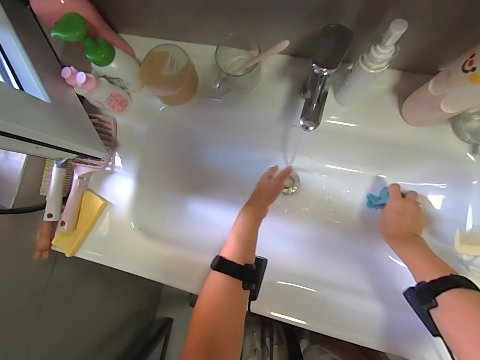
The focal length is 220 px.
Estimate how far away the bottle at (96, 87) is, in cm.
42.8
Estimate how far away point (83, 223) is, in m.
0.45
